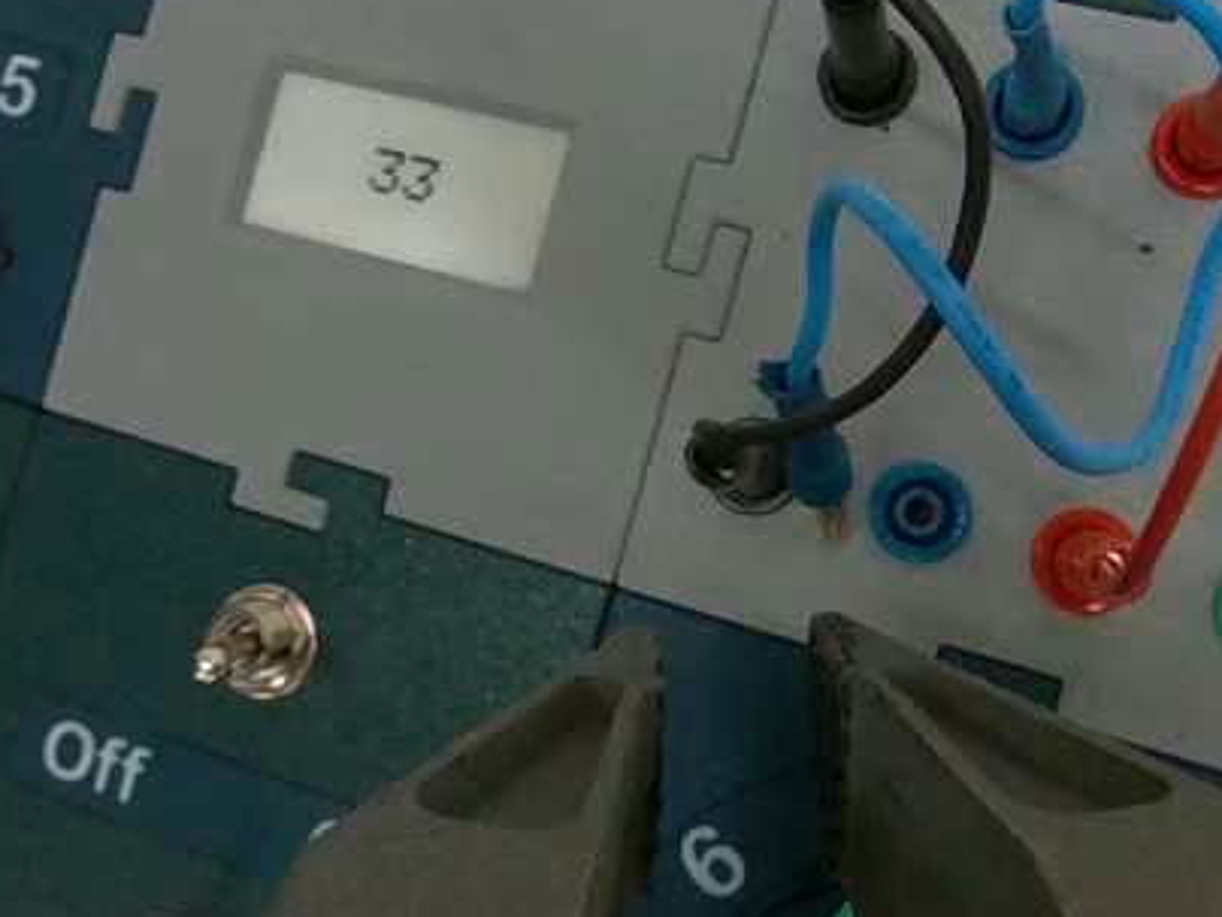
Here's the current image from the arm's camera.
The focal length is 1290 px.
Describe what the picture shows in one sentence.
A gripper's two jaws reach over a grey and dark blue-green panel with a small lit screen reading 33, a metal toggle switch, and coloured sockets with black, blue and red cables.
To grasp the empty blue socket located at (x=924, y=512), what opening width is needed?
approx. 1.3 cm
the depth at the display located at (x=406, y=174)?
approx. 19.9 cm
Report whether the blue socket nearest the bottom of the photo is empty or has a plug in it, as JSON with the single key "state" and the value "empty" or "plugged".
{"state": "empty"}
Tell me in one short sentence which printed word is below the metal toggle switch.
The word "Off" is printed below the metal toggle switch.
